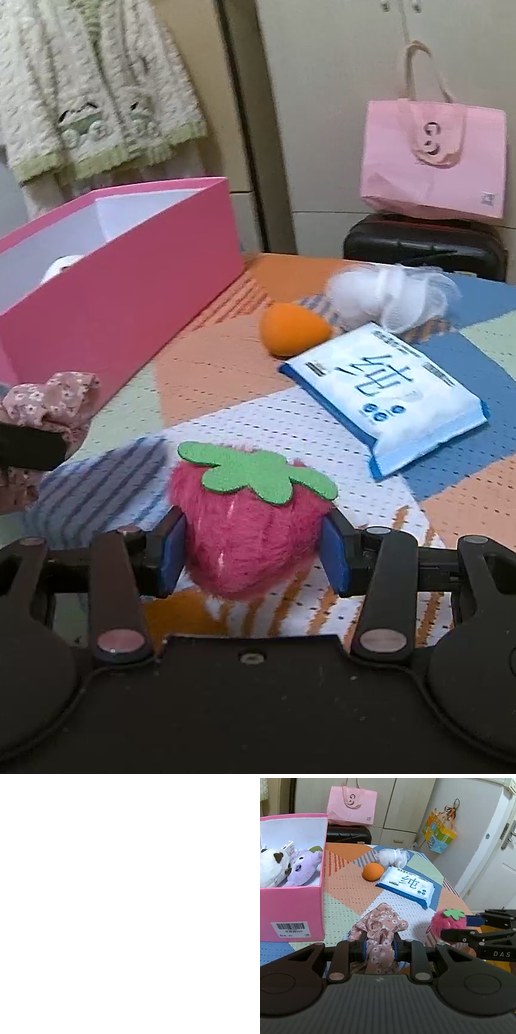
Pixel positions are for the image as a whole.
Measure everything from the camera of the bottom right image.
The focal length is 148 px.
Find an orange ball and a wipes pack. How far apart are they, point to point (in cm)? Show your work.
Orange ball: at (373, 871), depth ≈ 32.0 cm
Wipes pack: at (406, 883), depth ≈ 32.7 cm
Offset in the image plane ≈ 7.8 cm
Depth offset = 32.7 - 32.0 = 0.7 cm
Distance = sqrt(offset in the image plane^2 + depth offset^2) = sqrt(7.8^2 + 0.7^2) = 7.8 cm
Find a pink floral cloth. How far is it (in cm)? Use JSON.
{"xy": [379, 923], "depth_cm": 14.0}
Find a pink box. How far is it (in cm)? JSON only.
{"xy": [268, 904], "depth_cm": 12.3}
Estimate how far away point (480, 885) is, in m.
0.859
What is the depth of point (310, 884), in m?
0.277
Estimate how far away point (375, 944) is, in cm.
12.2
